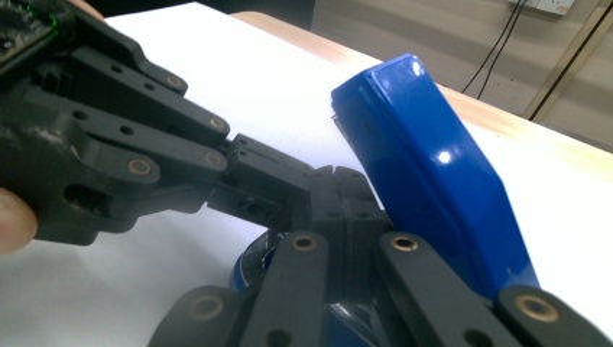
camera range to the spot at pixel 464,65: 1.17 m.
camera range to the spot at pixel 542,132: 0.30 m.
camera range to the spot at pixel 153,58: 0.29 m.
camera range to the spot at pixel 605,180: 0.25 m.
camera range to the spot at pixel 171,45: 0.31 m.
